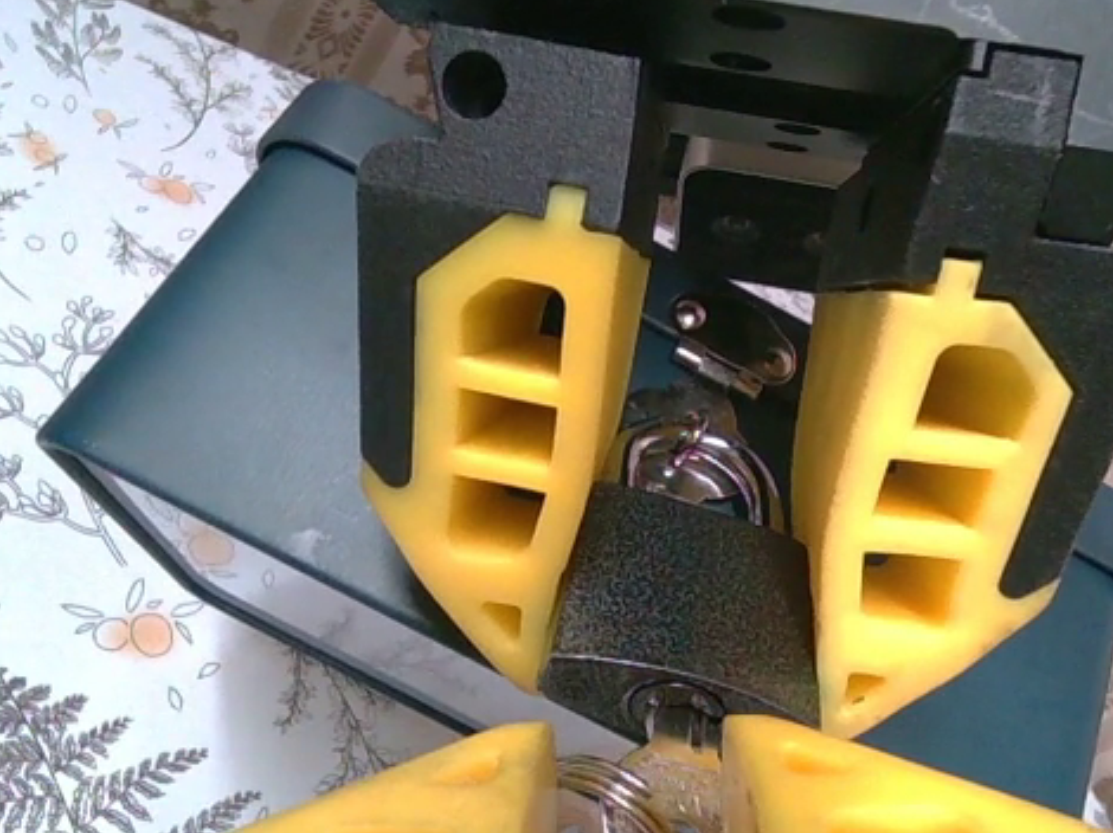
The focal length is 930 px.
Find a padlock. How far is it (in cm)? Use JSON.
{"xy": [683, 590], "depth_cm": 10.5}
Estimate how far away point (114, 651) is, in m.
0.244
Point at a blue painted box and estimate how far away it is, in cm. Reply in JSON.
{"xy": [223, 389], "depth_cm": 13.3}
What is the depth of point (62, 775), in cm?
21.9
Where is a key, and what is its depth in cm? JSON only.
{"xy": [687, 789], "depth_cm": 9.9}
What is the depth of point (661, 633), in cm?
10.2
